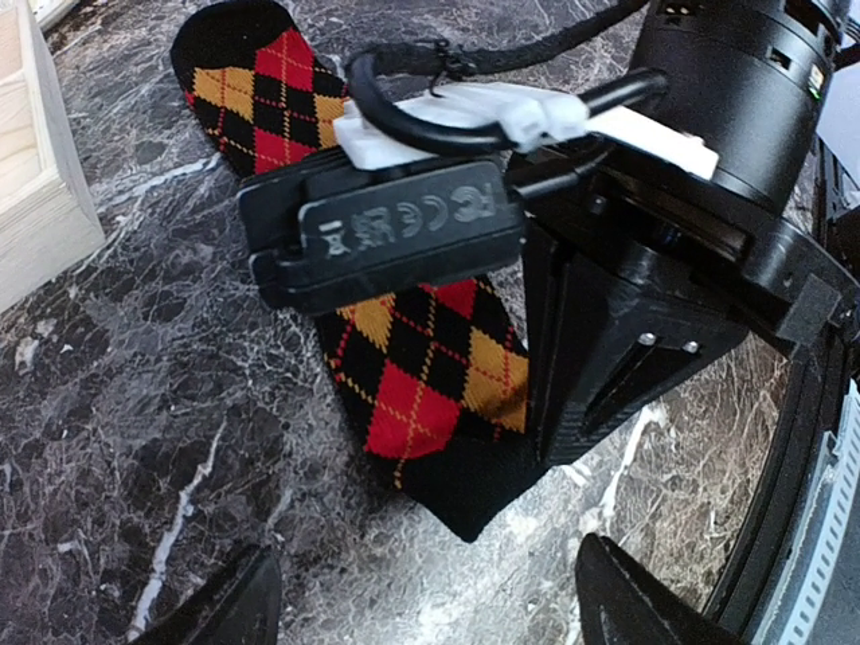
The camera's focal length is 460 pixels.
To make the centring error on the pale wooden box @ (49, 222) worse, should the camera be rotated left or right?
right

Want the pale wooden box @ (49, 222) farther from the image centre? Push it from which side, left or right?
right

